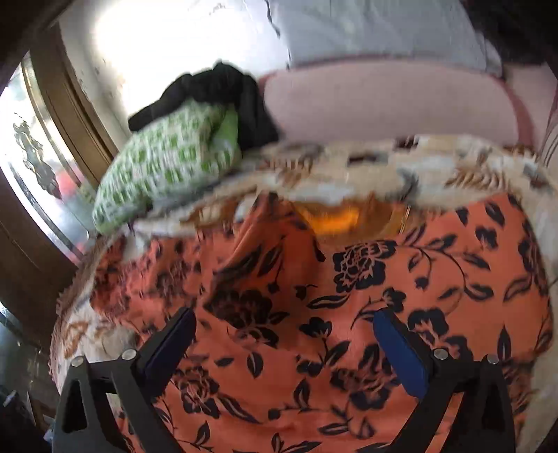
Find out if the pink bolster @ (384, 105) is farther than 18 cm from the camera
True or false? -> True
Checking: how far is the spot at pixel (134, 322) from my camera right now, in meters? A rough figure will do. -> About 0.24 m
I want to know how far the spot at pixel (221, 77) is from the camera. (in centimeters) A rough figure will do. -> About 39 cm
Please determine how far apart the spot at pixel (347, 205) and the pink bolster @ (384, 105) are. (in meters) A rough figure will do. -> About 0.26 m
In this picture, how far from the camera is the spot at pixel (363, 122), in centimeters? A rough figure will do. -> About 36 cm
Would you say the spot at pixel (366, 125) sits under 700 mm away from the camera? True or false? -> True
